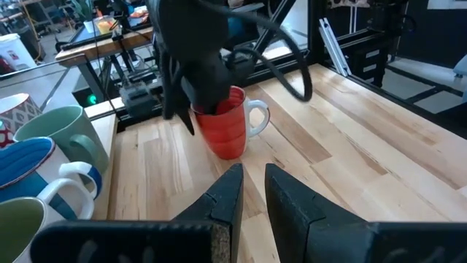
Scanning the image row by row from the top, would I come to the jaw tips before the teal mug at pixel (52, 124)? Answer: No.
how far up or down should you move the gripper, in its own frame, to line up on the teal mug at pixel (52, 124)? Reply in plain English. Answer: Move the gripper 5.2 cm down.
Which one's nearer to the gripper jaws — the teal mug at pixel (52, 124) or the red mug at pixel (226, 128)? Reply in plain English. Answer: The red mug.
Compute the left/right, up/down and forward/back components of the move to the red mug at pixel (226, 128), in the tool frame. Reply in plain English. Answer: It's 2.4 cm left, 5.6 cm down and 23.4 cm forward in the gripper's frame.
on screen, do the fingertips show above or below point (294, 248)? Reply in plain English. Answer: The fingertips appear above point (294, 248) in the picture.
